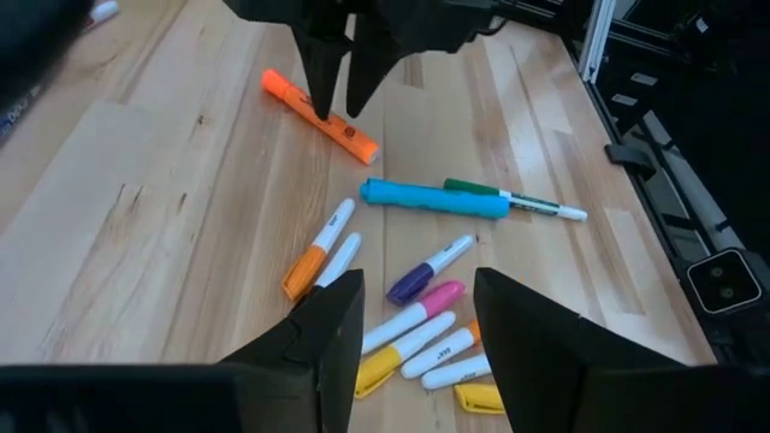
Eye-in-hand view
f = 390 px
Q: With depth held fixed, what translation aligns the gripper with the orange marker at (359, 144) (meters)? Return JSON. Count right and down as positive.
A: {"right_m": -0.034, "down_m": -0.005}
Q: What's the sideways correction so the jaws line up with the pale green marker at (522, 202) (meters)? Return JSON. Count right as positive.
A: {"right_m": 0.105}
Q: How much farther forward along the tool axis is the orange marker at (359, 144) than the fingertips (meters)? Return JSON.
A: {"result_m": 0.217}
